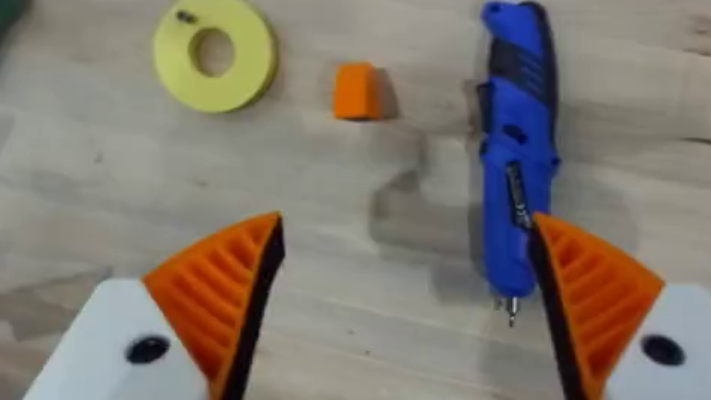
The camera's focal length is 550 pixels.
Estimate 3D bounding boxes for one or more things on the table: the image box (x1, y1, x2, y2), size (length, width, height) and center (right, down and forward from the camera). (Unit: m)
1. orange block: [333, 63, 379, 121]; [0.038, 0.025, 0.090]; [0.003, -0.072, 0.371] m

